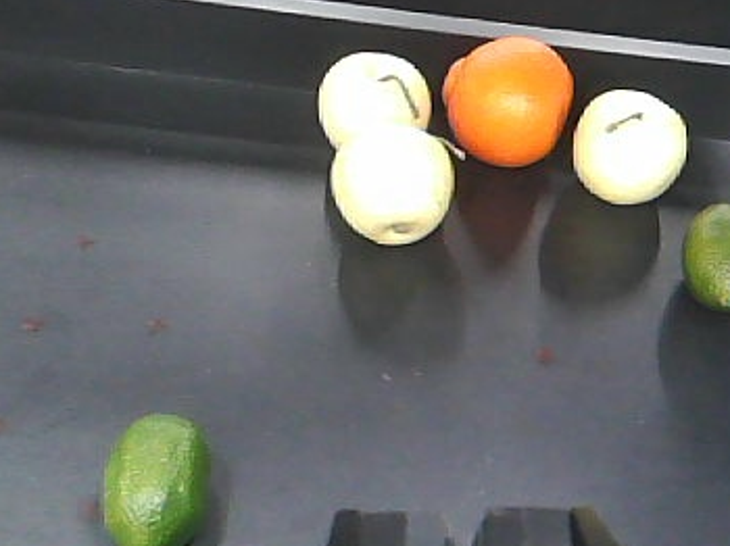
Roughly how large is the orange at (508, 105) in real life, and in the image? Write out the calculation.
True span ≈ 9.3 cm
Edge pixels: (508, 36), (508, 165)
Span in pixels = 165 - 36 = 129 px
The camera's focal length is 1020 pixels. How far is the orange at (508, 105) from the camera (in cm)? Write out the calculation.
Distance from the camera = focal length * true span / span in pixels = 1020 * 9.3 / 129 = 73.5 cm
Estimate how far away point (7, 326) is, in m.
0.62
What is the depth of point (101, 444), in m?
0.57
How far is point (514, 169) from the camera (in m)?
0.78
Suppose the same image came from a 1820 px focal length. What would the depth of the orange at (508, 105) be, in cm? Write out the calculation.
Distance from the camera = focal length * true span / span in pixels = 1820 * 9.3 / 129 = 131.2 cm
